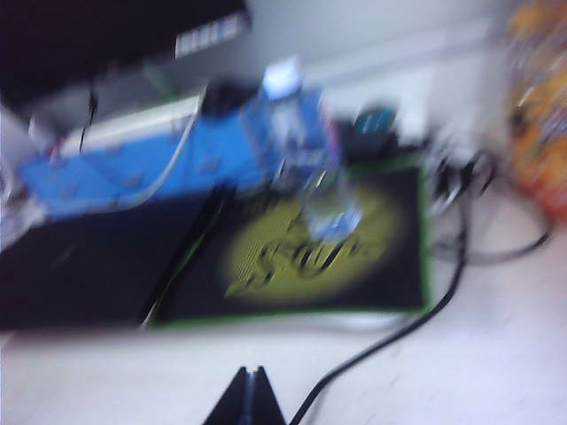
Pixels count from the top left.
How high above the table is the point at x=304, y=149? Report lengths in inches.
6.6 inches
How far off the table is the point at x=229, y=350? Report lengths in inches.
0.0 inches
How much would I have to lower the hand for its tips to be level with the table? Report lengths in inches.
9.3 inches
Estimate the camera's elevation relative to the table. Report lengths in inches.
12.3 inches
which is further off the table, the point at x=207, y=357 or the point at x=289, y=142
The point at x=289, y=142
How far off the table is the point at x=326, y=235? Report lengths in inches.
2.6 inches
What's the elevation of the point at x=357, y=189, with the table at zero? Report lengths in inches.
2.5 inches
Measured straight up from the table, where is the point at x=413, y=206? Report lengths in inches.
2.7 inches
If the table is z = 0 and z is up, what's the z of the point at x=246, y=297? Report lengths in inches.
2.4 inches
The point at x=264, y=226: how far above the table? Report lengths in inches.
2.3 inches
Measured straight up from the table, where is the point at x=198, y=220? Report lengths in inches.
3.1 inches
